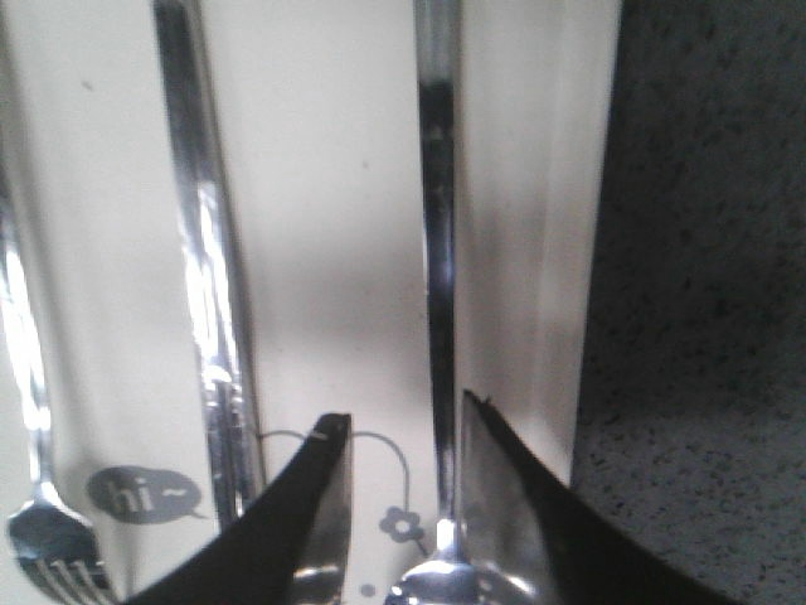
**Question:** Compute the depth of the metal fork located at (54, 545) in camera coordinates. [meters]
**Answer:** 0.159

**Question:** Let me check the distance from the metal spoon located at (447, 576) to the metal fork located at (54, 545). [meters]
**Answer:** 0.102

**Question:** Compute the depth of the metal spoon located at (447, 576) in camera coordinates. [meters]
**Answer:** 0.170

